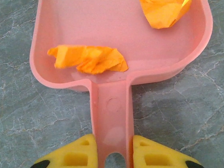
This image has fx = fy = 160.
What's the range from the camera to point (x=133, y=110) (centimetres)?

~12.7 cm

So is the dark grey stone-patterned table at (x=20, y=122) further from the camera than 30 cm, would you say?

nope

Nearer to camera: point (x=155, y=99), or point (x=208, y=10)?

point (x=208, y=10)

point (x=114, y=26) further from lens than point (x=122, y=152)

yep

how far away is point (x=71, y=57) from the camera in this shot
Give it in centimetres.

~13.0 cm

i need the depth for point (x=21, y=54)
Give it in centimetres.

~17.4 cm

